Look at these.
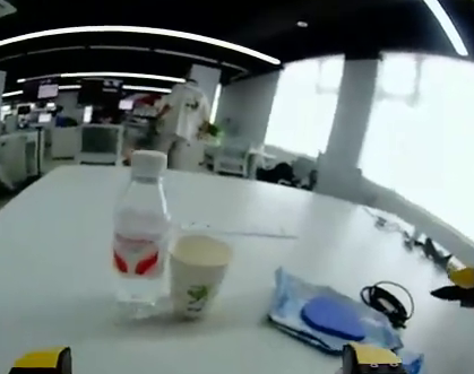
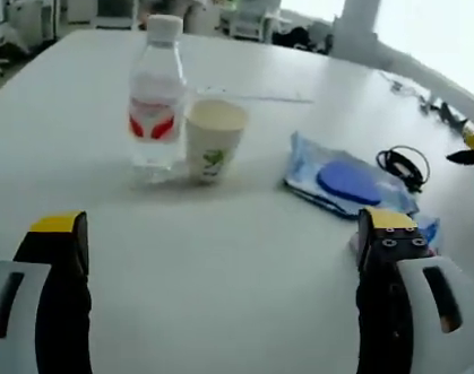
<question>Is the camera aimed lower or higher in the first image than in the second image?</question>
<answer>Higher.</answer>
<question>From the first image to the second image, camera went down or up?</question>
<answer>Down.</answer>
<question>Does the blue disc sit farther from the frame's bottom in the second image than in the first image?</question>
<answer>Yes.</answer>
